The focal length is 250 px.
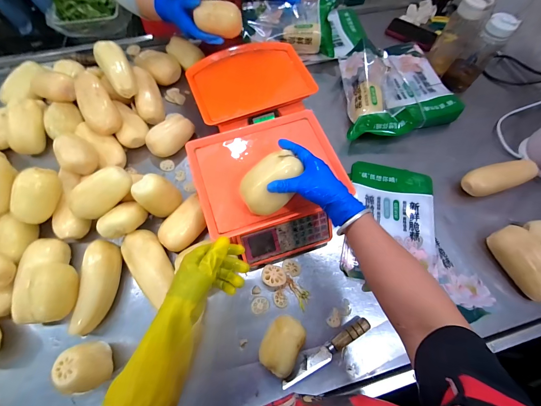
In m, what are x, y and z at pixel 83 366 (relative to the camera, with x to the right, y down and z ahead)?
(-0.302, 0.263, 0.399)

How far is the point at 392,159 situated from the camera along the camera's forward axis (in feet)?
2.21

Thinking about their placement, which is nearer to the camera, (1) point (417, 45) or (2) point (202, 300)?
(2) point (202, 300)

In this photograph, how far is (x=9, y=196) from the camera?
499 millimetres

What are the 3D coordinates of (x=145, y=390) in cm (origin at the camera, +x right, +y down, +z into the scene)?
(-14.4, 21.6, 28.3)

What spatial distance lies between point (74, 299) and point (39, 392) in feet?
0.58

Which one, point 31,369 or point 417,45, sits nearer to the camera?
point 31,369

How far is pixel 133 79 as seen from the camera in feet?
2.16

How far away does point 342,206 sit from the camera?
1.220ft

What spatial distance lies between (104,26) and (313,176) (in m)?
1.88

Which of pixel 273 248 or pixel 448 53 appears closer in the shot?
pixel 273 248

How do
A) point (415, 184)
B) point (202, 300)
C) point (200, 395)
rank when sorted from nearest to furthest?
point (202, 300)
point (200, 395)
point (415, 184)

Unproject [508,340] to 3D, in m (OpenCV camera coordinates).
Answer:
(0.449, 0.260, 0.466)

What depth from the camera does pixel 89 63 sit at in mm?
748

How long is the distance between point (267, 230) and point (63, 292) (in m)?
0.39

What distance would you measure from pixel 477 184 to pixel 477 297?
248mm

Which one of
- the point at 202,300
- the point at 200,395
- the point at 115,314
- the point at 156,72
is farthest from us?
the point at 156,72

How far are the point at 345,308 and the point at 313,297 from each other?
69 millimetres

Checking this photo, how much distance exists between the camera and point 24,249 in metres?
0.50

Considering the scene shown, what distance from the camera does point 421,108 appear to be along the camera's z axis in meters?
0.67

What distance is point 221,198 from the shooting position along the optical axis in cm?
50.2

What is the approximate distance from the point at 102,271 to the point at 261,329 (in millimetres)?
334

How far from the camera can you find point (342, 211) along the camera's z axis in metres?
0.37
